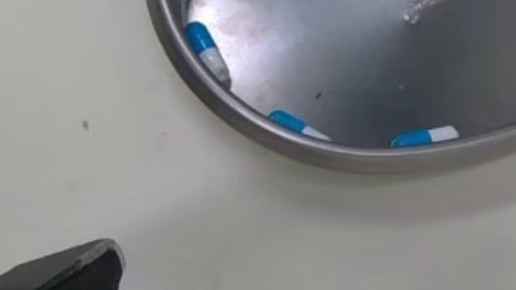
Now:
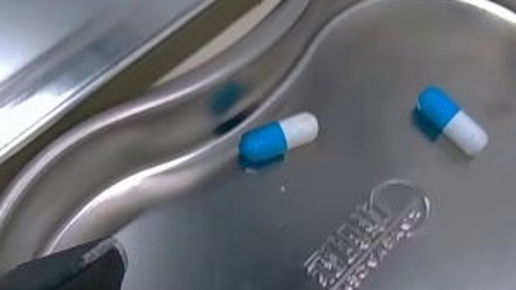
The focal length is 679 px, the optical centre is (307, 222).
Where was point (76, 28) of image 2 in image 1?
out of view
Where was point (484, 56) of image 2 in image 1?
out of view
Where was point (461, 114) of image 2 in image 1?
out of view
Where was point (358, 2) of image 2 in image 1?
out of view
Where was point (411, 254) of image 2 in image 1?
out of view
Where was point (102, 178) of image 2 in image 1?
out of view
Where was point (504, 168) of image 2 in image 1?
out of view
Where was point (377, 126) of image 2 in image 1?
out of view
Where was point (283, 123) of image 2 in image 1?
out of view
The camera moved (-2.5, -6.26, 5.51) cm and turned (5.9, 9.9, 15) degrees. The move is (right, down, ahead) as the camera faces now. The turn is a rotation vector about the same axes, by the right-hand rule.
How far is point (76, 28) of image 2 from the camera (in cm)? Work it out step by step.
In image 1: out of view, so can't triangulate
Depth by eye ≈ 17.6 cm
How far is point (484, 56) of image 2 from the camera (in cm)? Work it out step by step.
In image 1: out of view, so can't triangulate
Depth by eye ≈ 18.5 cm
